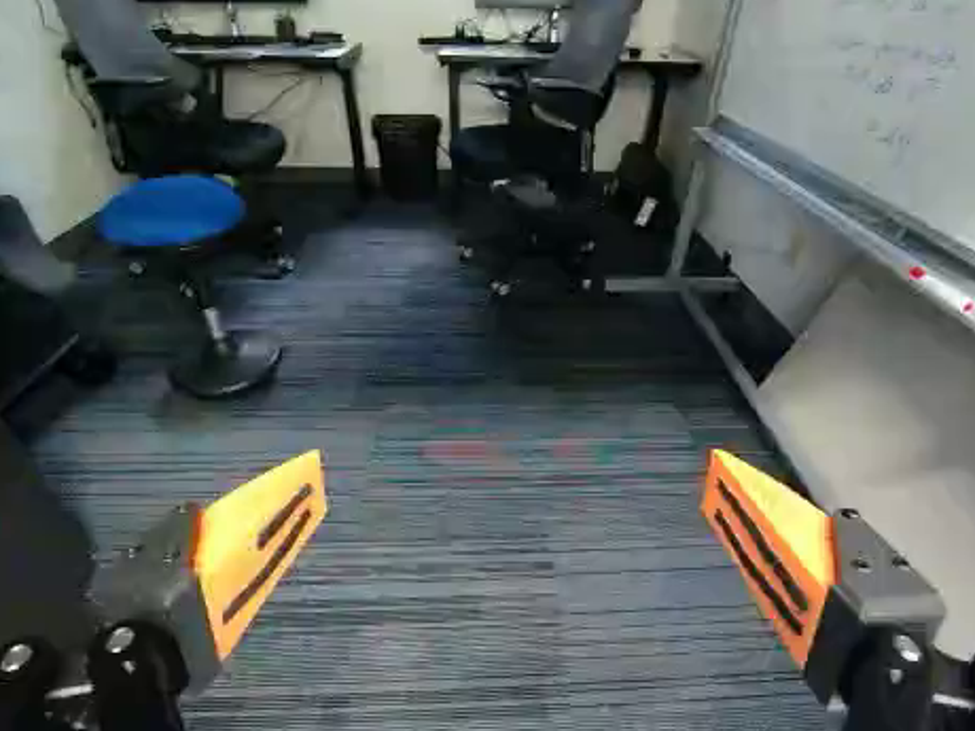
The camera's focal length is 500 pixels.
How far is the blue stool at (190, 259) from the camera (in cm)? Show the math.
Physical span ≈ 60.1 cm
Edges: (151, 178), (254, 387)
Span in the image = sqrt((254 - 151)^2 + (387 - 178)^2) = 233 px
Depth = focal length * physical span / span in the image = 500 * 60.1 / 233 = 129.0 cm
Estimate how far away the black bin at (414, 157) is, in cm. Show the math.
Physical span ≈ 30.2 cm
Edges: (380, 157), (435, 157)
Span in the image = 435 - 380 = 55 px
Depth = focal length * physical span / span in the image = 500 * 30.2 / 55 = 274.5 cm
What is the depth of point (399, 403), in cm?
150.8
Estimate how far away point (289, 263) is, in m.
2.145
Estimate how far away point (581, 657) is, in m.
0.963
